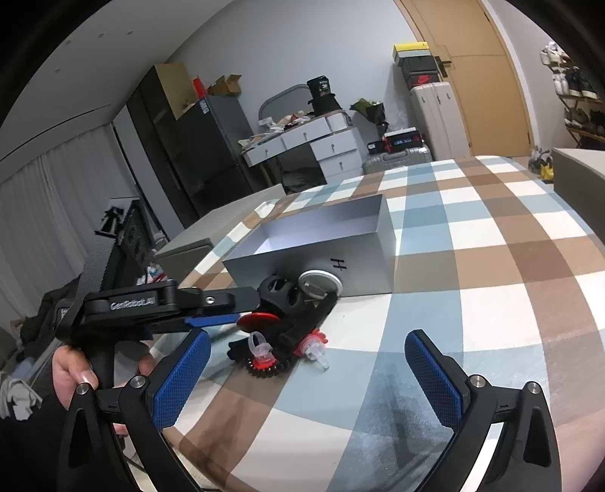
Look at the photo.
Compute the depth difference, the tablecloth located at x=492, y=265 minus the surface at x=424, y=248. -68 millimetres.
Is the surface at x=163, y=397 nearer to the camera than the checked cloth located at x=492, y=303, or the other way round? The surface at x=163, y=397.
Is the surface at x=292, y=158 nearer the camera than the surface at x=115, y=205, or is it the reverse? The surface at x=115, y=205.
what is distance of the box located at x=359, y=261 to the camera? 200 millimetres.
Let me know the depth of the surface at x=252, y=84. 1831 millimetres.
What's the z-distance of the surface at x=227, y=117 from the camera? 1807 millimetres.
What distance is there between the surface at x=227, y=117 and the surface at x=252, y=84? 487 millimetres.
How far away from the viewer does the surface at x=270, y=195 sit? 715 millimetres.
